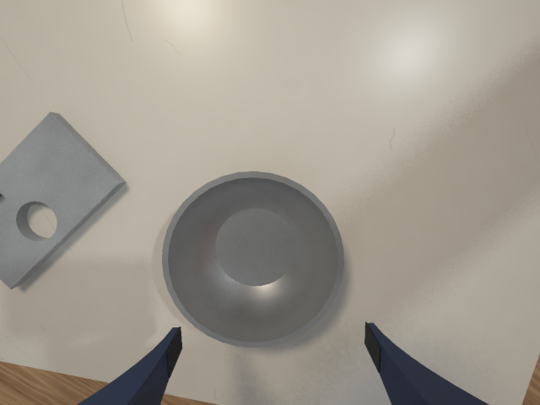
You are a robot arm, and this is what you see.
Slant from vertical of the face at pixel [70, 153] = 90 deg
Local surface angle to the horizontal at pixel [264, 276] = 0 deg
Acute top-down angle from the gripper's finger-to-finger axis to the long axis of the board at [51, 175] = 41 deg
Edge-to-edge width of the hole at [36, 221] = 0.023 m
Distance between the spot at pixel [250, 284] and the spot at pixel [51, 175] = 0.127 m
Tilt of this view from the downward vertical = 8 deg
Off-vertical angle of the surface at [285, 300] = 40 deg
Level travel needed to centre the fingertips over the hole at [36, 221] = 0.138 m
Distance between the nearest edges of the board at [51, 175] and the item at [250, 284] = 0.044 m
